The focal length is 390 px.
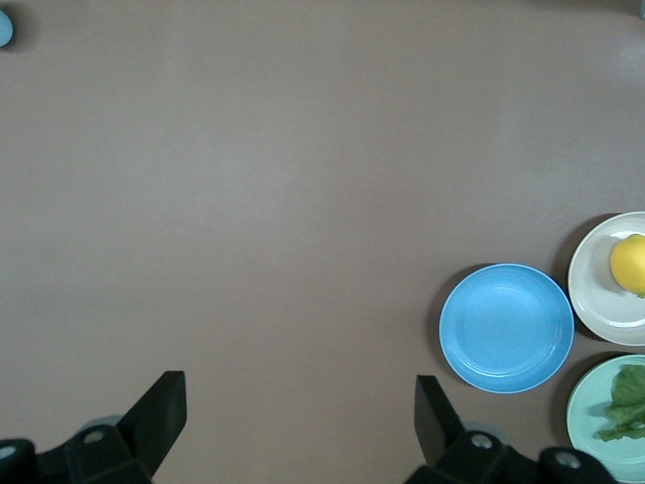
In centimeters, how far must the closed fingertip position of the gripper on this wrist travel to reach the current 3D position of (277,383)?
48.9

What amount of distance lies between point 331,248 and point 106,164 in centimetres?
38.0

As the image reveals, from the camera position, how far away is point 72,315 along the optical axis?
2.077ft

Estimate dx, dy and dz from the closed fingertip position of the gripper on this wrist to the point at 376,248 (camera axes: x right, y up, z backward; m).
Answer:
(0.088, 0.059, -0.437)

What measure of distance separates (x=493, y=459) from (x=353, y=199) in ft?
1.695

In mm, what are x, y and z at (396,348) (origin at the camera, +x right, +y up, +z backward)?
(111, -159, -609)

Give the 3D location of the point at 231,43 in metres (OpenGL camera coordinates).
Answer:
(-0.144, 0.310, -0.593)

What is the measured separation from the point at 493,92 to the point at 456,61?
73 mm

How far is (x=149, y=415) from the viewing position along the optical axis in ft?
0.391

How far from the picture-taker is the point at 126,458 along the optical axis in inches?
3.62

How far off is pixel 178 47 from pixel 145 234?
11.57 inches

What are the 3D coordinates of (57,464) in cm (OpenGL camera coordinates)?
(-6.9, -5.6, -10.0)

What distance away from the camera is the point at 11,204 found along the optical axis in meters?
0.627

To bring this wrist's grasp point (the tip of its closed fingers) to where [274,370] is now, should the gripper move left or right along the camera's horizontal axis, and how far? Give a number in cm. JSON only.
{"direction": "left", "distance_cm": 7.1}

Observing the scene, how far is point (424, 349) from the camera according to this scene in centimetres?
60.7

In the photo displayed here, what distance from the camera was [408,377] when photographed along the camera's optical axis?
61.1 cm

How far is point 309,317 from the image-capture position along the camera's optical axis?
613 mm

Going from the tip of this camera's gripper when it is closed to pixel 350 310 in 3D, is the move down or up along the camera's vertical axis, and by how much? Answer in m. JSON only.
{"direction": "down", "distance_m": 0.037}

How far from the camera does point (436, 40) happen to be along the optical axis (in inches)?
22.81

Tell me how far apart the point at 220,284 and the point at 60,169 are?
0.315m

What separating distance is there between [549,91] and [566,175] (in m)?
0.128

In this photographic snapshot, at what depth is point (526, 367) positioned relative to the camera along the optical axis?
1.927 feet
